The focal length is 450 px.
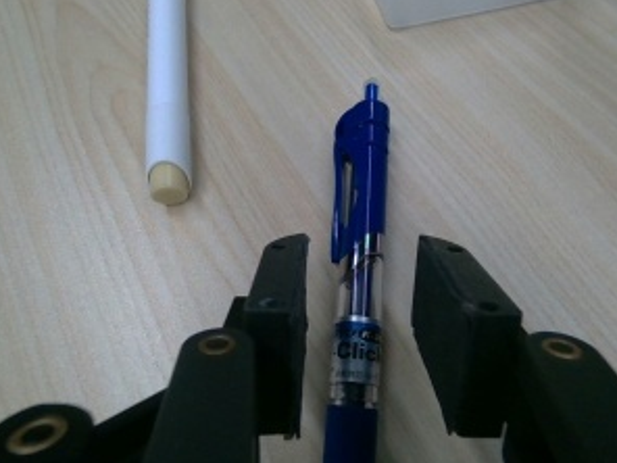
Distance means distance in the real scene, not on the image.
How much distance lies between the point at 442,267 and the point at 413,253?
0.151 ft

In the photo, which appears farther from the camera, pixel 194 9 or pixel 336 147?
pixel 194 9

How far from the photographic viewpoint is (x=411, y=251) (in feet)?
0.417

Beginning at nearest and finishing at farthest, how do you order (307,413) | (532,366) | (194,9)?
(532,366) < (307,413) < (194,9)

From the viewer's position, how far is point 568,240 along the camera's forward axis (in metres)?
0.126

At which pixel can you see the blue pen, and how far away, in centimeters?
(357, 290), 11.4 centimeters

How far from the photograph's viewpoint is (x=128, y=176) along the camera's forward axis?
0.460 feet

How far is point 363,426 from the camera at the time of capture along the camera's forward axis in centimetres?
10.1

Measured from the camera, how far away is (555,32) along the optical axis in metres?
0.158

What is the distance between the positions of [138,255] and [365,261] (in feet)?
0.211

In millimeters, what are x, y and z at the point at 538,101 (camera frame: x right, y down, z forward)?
(75, -43, 146)

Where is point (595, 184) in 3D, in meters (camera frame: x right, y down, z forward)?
(0.086, -0.014, 0.133)

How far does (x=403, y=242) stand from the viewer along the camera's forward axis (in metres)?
0.128

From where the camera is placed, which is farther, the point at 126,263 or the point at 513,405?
the point at 126,263

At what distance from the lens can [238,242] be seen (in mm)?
130

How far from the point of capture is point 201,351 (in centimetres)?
6.6

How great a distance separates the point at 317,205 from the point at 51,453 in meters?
0.094
